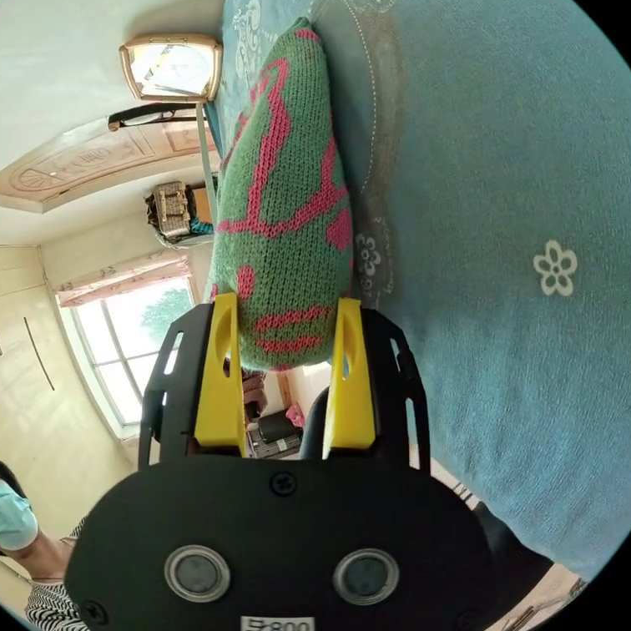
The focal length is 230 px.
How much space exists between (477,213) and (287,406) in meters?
4.58

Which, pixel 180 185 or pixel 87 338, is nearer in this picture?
pixel 180 185

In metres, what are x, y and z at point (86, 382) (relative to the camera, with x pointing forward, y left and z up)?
(2.794, 4.051, -1.307)

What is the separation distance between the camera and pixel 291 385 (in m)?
3.87

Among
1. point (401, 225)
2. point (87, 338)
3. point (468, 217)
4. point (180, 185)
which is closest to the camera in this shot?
point (468, 217)

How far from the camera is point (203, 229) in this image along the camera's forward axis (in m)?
2.47

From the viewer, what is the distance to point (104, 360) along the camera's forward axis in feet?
10.26

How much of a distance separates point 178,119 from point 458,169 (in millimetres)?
1675

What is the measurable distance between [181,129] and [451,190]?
204.6 cm

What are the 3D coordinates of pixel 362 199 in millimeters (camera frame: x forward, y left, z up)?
(214, -49, 114)

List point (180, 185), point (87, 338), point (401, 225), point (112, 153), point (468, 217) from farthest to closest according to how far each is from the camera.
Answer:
1. point (87, 338)
2. point (180, 185)
3. point (112, 153)
4. point (401, 225)
5. point (468, 217)

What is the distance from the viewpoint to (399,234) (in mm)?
186

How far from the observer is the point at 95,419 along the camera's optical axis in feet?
9.40

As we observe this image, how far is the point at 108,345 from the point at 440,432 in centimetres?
477.1

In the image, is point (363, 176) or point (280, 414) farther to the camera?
point (280, 414)

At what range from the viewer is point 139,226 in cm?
260.9

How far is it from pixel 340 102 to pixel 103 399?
5.46 metres

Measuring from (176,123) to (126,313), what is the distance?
3230mm

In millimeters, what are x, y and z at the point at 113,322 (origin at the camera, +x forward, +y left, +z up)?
(3006, 3407, -170)

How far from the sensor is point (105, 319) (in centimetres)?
292.7

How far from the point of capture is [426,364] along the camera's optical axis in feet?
0.64

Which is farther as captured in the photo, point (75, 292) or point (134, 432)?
point (134, 432)

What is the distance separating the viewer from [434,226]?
149mm
